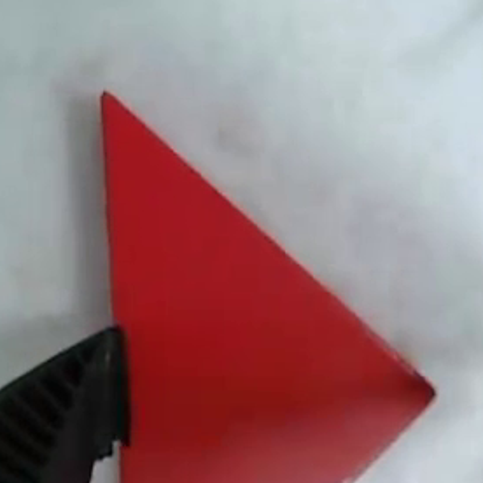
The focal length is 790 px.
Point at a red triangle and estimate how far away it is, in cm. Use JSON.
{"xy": [268, 394], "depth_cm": 12.6}
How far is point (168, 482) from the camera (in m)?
0.129
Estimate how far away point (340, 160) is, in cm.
13.0
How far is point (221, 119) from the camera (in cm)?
13.0
